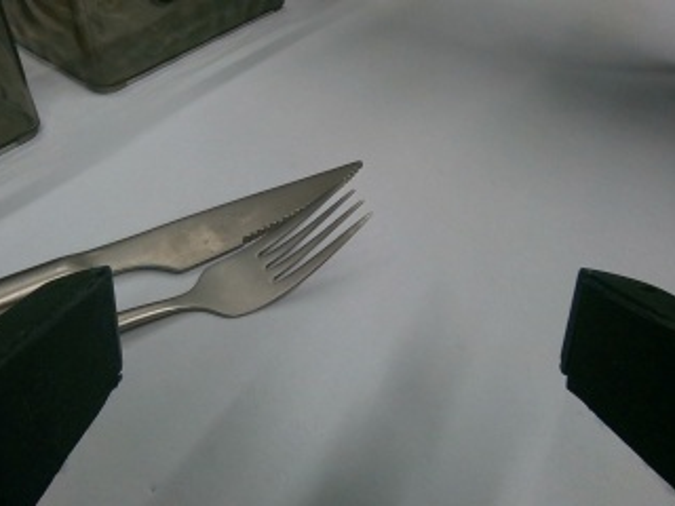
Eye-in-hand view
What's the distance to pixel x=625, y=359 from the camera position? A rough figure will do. Looks like 0.08 m.
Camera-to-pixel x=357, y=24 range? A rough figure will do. Close to 0.30 m.
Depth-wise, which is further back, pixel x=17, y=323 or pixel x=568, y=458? Pixel x=568, y=458, I'd say.
